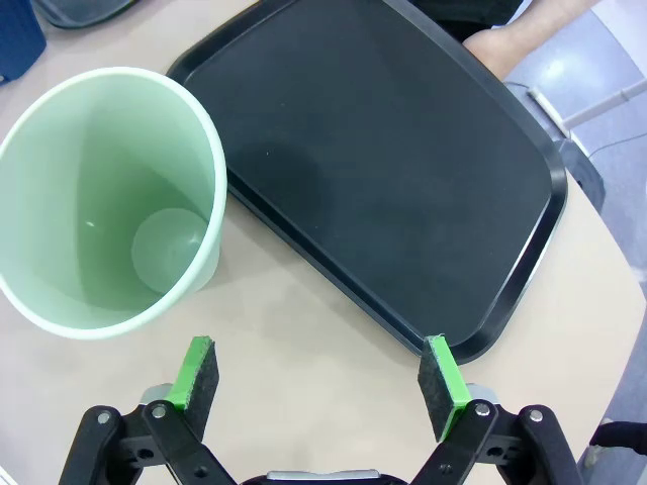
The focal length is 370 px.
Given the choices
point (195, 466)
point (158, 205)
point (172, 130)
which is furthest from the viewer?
point (158, 205)

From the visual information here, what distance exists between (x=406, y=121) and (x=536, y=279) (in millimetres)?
194

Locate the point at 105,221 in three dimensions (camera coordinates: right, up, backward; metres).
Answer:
(-0.126, 0.017, -0.185)

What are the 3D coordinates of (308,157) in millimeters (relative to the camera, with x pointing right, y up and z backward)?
(-12, 71, -273)

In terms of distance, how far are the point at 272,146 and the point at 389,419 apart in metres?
0.232

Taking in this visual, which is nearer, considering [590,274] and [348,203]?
[348,203]

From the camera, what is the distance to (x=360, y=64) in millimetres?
294

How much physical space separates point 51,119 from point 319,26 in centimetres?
26.3

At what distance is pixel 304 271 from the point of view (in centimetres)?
26.7

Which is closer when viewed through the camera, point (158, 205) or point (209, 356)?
point (209, 356)

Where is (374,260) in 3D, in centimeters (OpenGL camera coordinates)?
(3.8, -0.7, -27.5)

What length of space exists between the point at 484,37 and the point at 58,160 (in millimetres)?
423

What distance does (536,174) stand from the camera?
1.067ft

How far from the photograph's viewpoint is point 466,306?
0.289 m

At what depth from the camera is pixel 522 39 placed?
0.330 m

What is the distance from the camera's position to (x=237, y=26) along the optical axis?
267 mm

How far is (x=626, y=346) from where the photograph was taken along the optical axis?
34.5cm

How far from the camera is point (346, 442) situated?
0.258 metres

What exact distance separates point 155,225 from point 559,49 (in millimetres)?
2507

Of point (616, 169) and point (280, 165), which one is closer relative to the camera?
point (280, 165)

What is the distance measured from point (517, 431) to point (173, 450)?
0.300ft

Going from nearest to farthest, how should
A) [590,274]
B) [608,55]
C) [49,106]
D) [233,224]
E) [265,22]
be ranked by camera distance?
[49,106]
[233,224]
[265,22]
[590,274]
[608,55]

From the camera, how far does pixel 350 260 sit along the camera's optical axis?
0.271 meters
